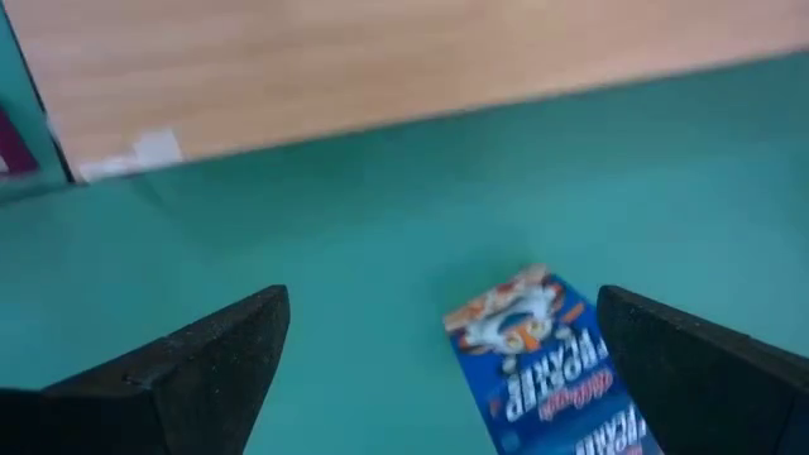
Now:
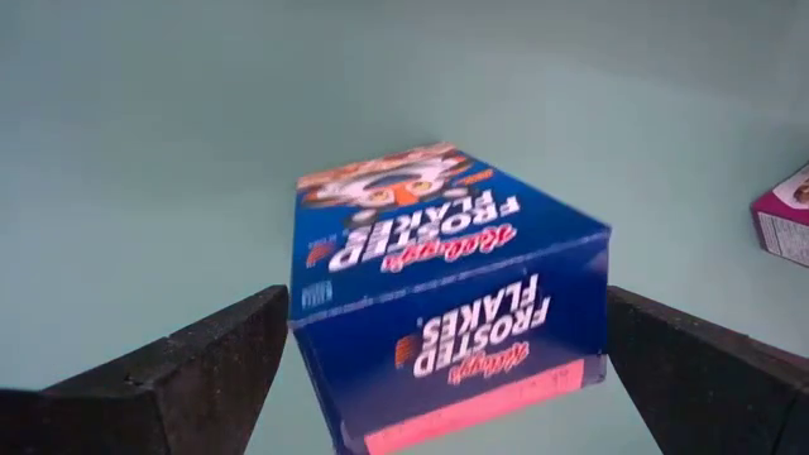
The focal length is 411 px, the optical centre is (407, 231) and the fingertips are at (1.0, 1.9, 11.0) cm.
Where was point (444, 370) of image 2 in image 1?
out of view
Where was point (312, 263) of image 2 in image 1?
[496, 415]
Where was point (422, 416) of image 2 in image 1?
out of view
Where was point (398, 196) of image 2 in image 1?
[525, 341]
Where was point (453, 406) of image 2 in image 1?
out of view
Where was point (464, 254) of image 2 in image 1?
[586, 401]
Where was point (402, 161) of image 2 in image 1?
[513, 293]
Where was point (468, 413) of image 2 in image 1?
out of view
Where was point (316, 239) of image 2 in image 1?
[488, 391]
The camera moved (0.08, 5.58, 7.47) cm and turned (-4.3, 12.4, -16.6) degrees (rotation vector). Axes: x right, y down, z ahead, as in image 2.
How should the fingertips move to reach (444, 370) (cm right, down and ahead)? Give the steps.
Match in image 1: out of view, so can't triangulate
Depth ≈ 9.0 cm
Right of the camera = (x - centre x) · depth / focal length = (444 - 407) · 9.0 / 411 = 0.8 cm
Down from the camera = (y - centre y) · depth / focal length = (370 - 231) · 9.0 / 411 = 3.0 cm
From the fingertips = (right, down, depth) - fingertips = (0.8, 3.0, 9.0) - (1.0, 1.9, 11.0) = (-0.2, 1.1, -2.0) cm
Is that point where the fingertips would close? yes
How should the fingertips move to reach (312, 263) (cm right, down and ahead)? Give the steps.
Match in image 1: (496, 415)
Lens distortion: small
With the camera's turn undone = (496, 415) rotated by (4.3, -12.4, 16.6) degrees = (356, 382)
Shift in y = 382 - 263 = 119 px
Pixels from centre = 382 - 231 = 151 px
Depth = (focal length · move down - pixels from centre · move ahead) / shift = (411 · 5.58 - 151 · 7.47) / 119 = (2293.38 - 1127.97) / 119 = 1165.41 / 119 = 9.8 cm
Right of the camera = (x - centre x) · depth / focal length = (312 - 407) · 9.8 / 411 = -2.3 cm
Down from the camera = (y - centre y) · depth / focal length = (263 - 231) · 9.8 / 411 = 0.8 cm
From the fingertips = (right, down, depth) - fingertips = (-2.3, 0.8, 9.8) - (1.0, 1.9, 11.0) = (-3.3, -1.1, -1.2) cm
Is that point where the fingertips would close? maybe
